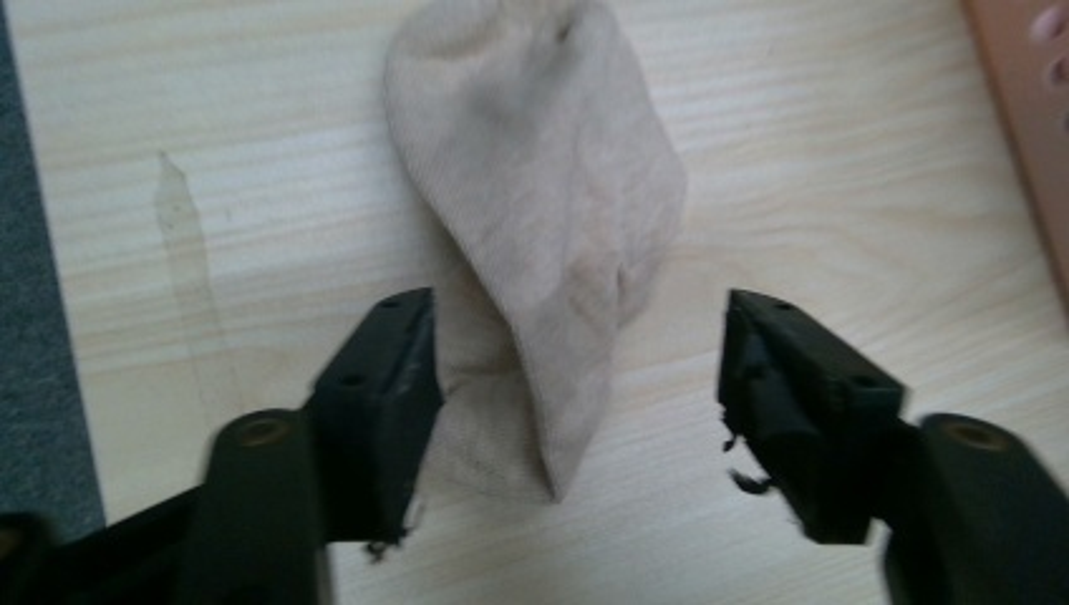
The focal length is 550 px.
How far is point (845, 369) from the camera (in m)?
0.074
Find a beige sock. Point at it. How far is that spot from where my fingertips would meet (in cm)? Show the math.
Where the fingertips would meet: pixel (581, 339), depth ~ 11.4 cm
Beige sock: pixel (543, 228), depth ~ 12.2 cm
Forward = object depth - fingertip depth = 12.2 - 11.4 = 0.8 cm
Right of the fingertips ~ -0.8 cm
Down from the fingertips ~ -2.4 cm
Total distance = sqrt(forward**2 + right**2 + down**2) = sqrt(0.8**2 + (-0.8)**2 + (-2.4)**2) = 2.7 cm
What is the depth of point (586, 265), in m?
0.137
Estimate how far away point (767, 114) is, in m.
0.174
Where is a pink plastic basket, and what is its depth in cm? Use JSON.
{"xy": [1027, 124], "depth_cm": 17.7}
